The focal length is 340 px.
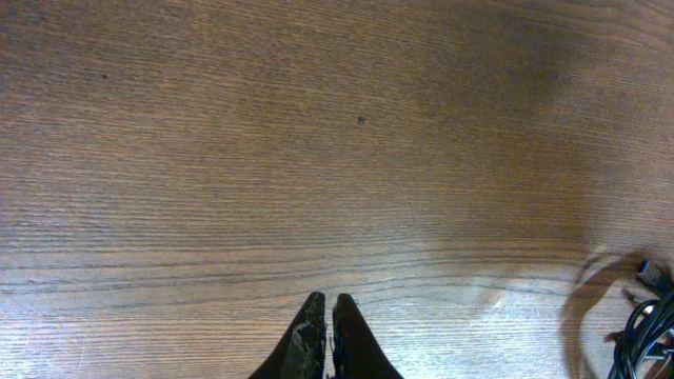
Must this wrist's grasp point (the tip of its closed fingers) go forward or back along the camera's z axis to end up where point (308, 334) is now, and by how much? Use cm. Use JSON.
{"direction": "back", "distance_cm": 2.7}

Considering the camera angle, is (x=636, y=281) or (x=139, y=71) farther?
(x=636, y=281)

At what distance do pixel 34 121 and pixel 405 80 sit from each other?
6.86 inches

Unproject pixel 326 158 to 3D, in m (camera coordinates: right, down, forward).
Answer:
(-0.006, -0.016, 0.178)

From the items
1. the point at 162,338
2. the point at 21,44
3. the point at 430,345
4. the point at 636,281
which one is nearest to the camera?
the point at 21,44

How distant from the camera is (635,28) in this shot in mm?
206

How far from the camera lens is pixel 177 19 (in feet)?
0.504

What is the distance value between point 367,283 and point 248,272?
6.6 cm

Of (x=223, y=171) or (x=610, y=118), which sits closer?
(x=223, y=171)

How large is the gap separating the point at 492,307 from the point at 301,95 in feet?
0.577

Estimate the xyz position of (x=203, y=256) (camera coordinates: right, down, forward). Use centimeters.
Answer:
(-6.8, 3.4, 17.3)

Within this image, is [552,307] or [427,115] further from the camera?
[552,307]

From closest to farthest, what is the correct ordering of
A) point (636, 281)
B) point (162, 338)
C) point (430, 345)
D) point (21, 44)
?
1. point (21, 44)
2. point (162, 338)
3. point (430, 345)
4. point (636, 281)

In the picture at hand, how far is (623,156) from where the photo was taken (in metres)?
0.220

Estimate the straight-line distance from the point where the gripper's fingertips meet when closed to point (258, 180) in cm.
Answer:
9.5

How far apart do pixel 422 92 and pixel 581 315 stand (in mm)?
194

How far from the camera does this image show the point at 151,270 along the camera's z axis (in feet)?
0.554

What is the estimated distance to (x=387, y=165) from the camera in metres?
0.186

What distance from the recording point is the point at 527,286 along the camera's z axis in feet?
0.723

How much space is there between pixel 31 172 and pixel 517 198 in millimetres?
253

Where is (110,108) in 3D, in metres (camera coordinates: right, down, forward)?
(-0.103, -0.037, 0.154)

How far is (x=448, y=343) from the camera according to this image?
0.704 feet

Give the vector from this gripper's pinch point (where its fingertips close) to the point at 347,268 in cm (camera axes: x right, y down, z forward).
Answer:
(0.6, 1.0, 9.6)

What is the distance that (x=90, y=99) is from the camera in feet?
0.496

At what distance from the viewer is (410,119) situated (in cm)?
18.4

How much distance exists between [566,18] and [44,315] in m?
0.316

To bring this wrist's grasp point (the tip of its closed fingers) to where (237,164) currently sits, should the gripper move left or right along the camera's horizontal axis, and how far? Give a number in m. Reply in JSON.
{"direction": "left", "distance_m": 0.049}
